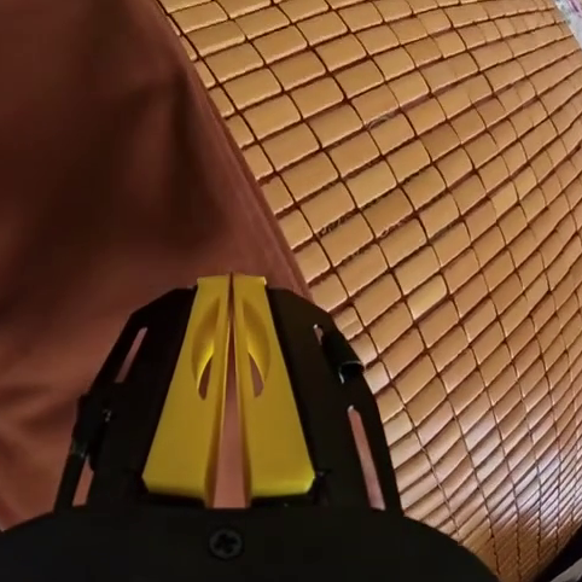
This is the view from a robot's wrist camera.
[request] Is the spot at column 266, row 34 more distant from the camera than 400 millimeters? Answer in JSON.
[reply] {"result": false}
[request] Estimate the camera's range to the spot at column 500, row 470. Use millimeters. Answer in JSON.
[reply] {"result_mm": 316}
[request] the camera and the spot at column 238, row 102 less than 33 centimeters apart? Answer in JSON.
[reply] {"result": true}
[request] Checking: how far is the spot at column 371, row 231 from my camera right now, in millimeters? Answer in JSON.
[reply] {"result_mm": 256}
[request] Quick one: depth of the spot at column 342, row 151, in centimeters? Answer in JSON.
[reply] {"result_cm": 24.5}
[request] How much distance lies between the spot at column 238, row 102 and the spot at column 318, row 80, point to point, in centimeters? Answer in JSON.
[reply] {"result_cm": 6.9}
